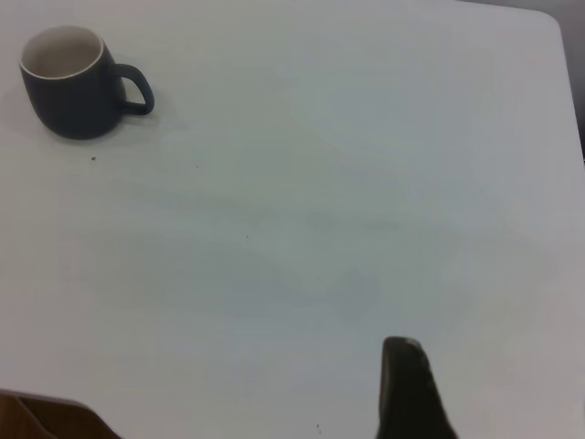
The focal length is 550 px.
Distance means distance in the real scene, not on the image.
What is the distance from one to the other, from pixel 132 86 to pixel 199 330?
30.3 centimetres

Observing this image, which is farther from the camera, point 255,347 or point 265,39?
point 265,39

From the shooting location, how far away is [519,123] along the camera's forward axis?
2.018 feet

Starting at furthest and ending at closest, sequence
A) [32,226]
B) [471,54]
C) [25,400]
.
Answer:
[471,54]
[32,226]
[25,400]

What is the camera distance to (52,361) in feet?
1.526

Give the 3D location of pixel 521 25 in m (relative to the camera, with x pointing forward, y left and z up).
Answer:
(0.702, -0.292, 0.249)

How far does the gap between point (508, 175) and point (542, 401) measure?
0.230 m

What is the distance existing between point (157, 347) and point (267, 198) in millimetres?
179

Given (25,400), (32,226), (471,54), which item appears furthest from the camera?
(471,54)

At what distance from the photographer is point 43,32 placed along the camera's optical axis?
0.559 m

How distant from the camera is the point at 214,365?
0.465 metres

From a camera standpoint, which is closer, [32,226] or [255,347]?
[255,347]

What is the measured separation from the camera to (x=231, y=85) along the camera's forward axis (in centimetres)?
63.8

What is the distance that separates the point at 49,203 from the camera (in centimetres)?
54.9

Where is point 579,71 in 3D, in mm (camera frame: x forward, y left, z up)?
(795, -415, 216)

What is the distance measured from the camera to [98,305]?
19.39 inches

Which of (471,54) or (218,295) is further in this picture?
(471,54)

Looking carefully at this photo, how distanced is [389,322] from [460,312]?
0.210 ft

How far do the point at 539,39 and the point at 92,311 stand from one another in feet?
1.972

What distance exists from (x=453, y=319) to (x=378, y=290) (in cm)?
6.9

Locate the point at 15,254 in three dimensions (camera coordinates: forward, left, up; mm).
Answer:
(518, 252, -28)

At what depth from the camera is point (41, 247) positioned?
52.3cm

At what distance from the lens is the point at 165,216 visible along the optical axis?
544 millimetres
